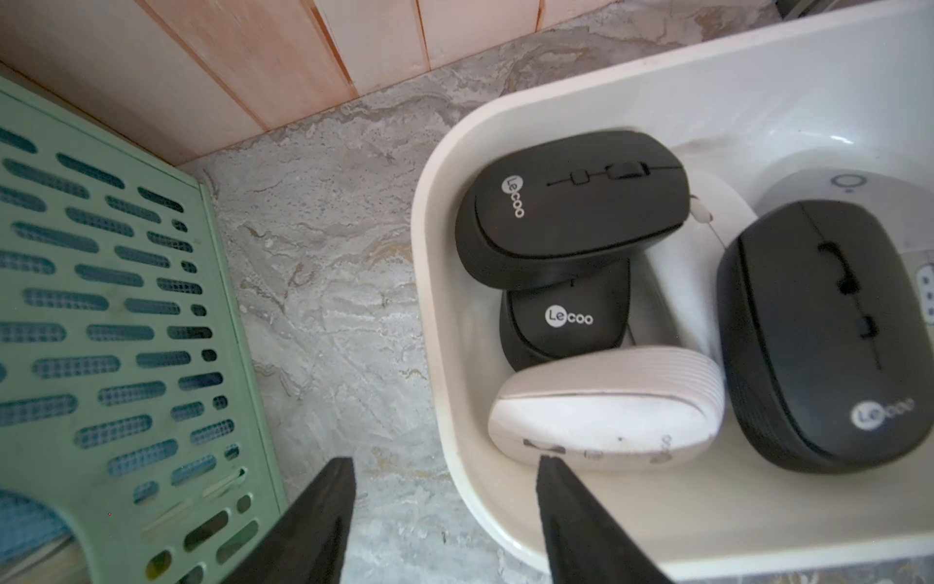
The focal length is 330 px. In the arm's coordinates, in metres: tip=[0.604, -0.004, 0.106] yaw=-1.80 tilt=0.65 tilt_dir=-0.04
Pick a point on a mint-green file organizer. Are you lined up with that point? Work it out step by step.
Mint-green file organizer: at (127, 329)
Where the gripper would land if it went straight down: (471, 453)
Offset right in the image ≈ -0.148 m
Offset up in the image ≈ 0.039 m
Image right, in the arm's axes = (cos(yaw), sin(yaw)) = (cos(-1.80), sin(-1.80)) = (-0.227, -0.974)
Image up, in the arm's axes = (-sin(yaw), cos(yaw)) = (0.974, -0.227)
Move = offset right × image right + offset up × image up = -0.148 × (-0.227, -0.974) + 0.039 × (0.974, -0.227) = (0.072, 0.135) m
Goal = tip + move = (0.604, -0.004) + (0.072, 0.135) = (0.676, 0.131) m
Distance to move = √(0.072² + 0.135²) = 0.153 m
Lined up (within 0.02 m)? 0.153 ≥ 0.02, so no
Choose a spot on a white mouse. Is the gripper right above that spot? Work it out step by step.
White mouse: at (606, 410)
Where the gripper would land if it went straight down: (471, 453)
Offset right in the image ≈ 0.050 m
Offset up in the image ≈ 0.014 m
Image right, in the arm's axes = (cos(yaw), sin(yaw)) = (cos(-1.80), sin(-1.80)) = (-0.227, -0.974)
Image up, in the arm's axes = (-sin(yaw), cos(yaw)) = (0.974, -0.227)
Move = offset right × image right + offset up × image up = 0.050 × (-0.227, -0.974) + 0.014 × (0.974, -0.227) = (0.002, -0.052) m
Goal = tip + move = (0.604, -0.004) + (0.002, -0.052) = (0.606, -0.056) m
Distance to move = √(0.002² + (-0.052)²) = 0.052 m
Lined up (within 0.02 m)? 0.052 ≥ 0.02, so no
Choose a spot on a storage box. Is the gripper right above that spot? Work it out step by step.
Storage box: at (657, 86)
Where the gripper would land if it went straight down: (471, 453)
Offset right in the image ≈ 0.073 m
Offset up in the image ≈ 0.129 m
Image right, in the arm's axes = (cos(yaw), sin(yaw)) = (cos(-1.80), sin(-1.80)) = (-0.227, -0.974)
Image up, in the arm's axes = (-sin(yaw), cos(yaw)) = (0.974, -0.227)
Move = offset right × image right + offset up × image up = 0.073 × (-0.227, -0.974) + 0.129 × (0.974, -0.227) = (0.109, -0.100) m
Goal = tip + move = (0.604, -0.004) + (0.109, -0.100) = (0.713, -0.104) m
Distance to move = √(0.109² + (-0.100)²) = 0.148 m
Lined up (within 0.02 m)? 0.148 ≥ 0.02, so no
